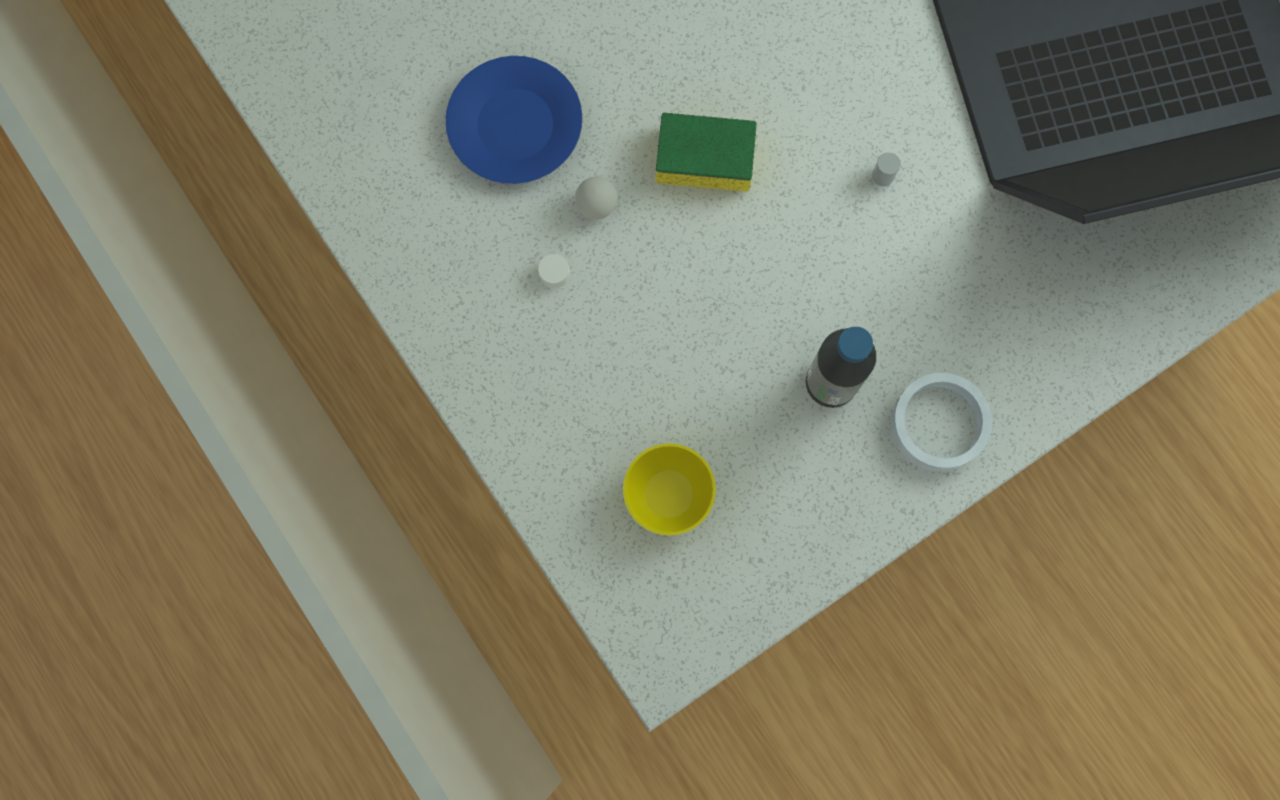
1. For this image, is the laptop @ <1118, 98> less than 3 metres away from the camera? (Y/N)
Y.
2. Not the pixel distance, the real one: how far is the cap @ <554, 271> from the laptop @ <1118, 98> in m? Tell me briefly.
The direct distance between the cap @ <554, 271> and the laptop @ <1118, 98> works out to 0.61 metres.
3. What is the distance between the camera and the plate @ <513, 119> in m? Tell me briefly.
Looking through the camera, the plate @ <513, 119> is about 1.38 metres away.
